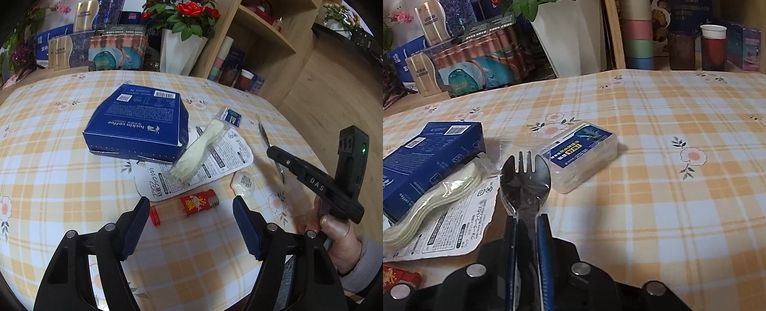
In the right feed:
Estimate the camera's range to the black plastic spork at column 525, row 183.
13.8 cm.

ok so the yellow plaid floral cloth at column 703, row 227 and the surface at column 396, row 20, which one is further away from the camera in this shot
The surface at column 396, row 20.

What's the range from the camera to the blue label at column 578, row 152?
21.9 cm.

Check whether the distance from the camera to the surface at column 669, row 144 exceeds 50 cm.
No.

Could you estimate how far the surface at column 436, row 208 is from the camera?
18.3 cm.

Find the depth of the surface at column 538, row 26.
45.7 cm.

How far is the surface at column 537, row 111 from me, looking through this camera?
37.2 cm.

